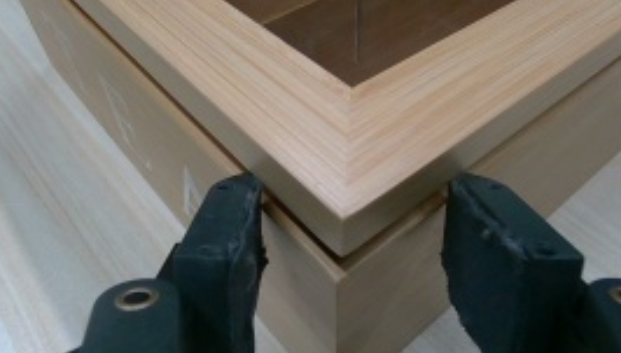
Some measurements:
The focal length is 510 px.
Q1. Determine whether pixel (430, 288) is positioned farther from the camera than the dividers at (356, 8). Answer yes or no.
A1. No.

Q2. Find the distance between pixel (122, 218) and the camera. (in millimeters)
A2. 200 millimeters.

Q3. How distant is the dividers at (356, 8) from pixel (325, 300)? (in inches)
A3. 4.6 inches.

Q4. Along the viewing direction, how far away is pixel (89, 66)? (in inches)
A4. 7.4 inches.

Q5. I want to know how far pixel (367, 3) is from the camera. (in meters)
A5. 0.178 meters.

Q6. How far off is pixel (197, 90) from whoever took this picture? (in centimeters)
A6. 9.5 centimeters.

